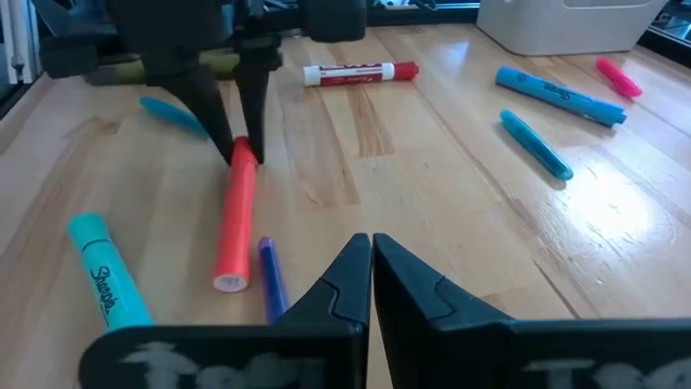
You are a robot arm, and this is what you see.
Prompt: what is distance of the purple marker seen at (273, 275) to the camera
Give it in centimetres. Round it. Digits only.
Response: 19

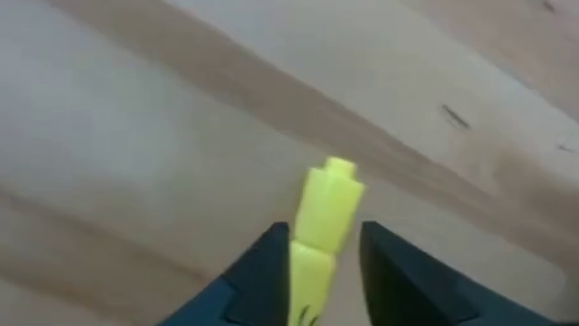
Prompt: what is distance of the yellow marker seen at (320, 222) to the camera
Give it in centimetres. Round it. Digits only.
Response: 14

